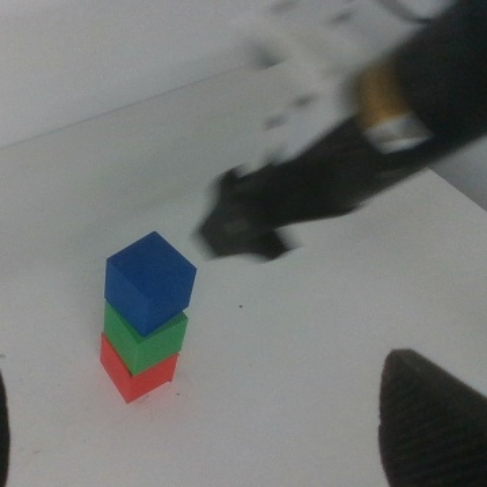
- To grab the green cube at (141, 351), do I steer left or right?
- Relative to my fingers, the green cube at (141, 351) is on my left.
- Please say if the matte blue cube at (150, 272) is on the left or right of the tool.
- Aligning the TCP with the matte blue cube at (150, 272) requires a shift to the left.
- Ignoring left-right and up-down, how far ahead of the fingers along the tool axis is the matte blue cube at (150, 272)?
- In the gripper's forward direction, the gap from the tips to the matte blue cube at (150, 272) measures 0.321 metres.
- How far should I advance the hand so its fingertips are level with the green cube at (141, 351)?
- The forward offset of the green cube at (141, 351) from the gripper's fingertips along the tool axis is 0.319 metres.
